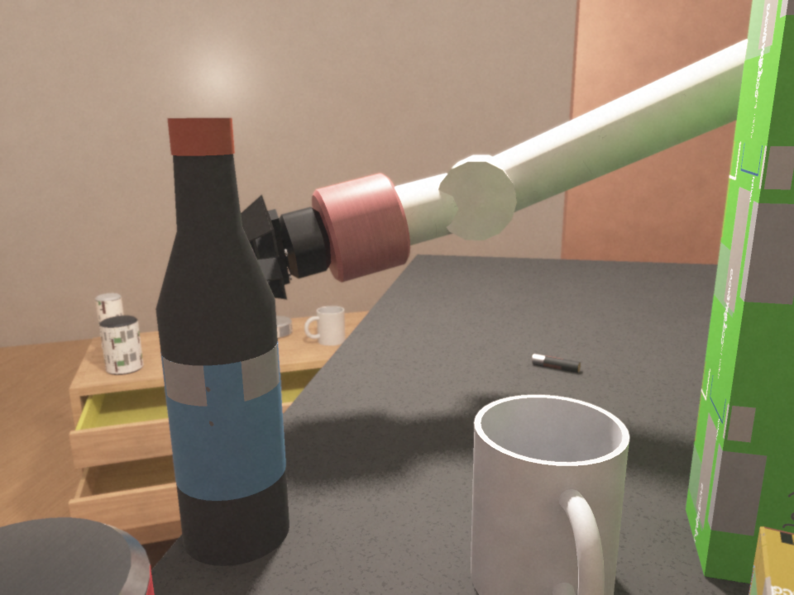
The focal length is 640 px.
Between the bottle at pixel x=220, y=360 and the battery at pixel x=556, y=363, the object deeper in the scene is the battery.
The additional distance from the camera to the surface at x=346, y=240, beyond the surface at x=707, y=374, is 3.6 inches.
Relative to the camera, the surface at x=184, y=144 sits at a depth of 11.7 inches.
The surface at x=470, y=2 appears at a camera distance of 120.5 inches.
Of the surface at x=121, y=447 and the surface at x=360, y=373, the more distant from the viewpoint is the surface at x=121, y=447.
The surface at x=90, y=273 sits 113.6 inches from the camera.
